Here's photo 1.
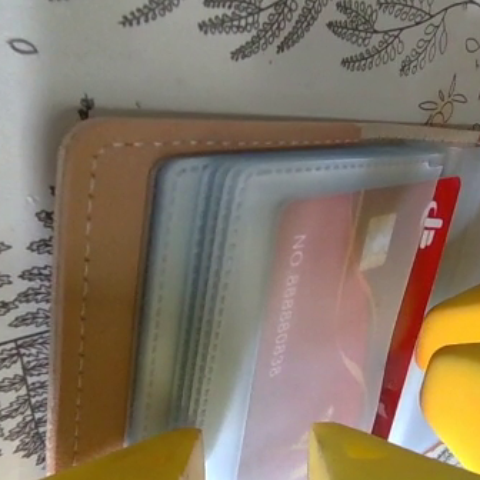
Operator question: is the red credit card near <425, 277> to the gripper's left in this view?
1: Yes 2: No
2
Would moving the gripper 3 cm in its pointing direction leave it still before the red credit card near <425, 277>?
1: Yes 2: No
1
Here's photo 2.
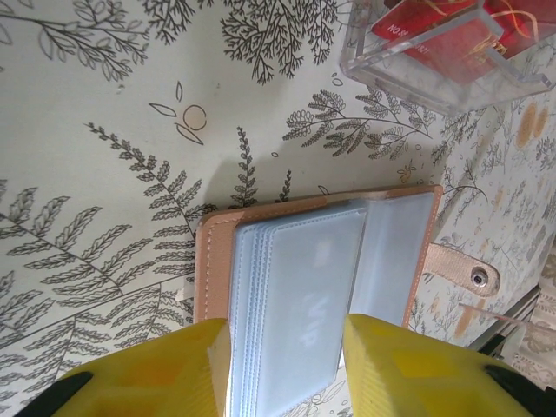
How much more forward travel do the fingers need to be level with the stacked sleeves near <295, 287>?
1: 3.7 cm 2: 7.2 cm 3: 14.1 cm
1
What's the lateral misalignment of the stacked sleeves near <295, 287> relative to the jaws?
0.4 cm right.
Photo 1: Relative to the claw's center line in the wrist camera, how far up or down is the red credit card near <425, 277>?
1.1 cm up.
